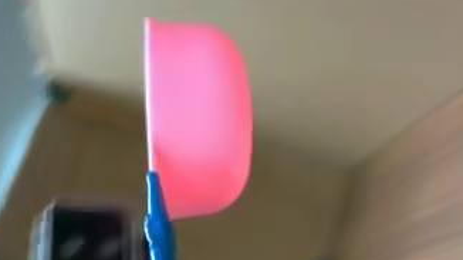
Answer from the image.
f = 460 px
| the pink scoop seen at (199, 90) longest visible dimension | 6.0cm |
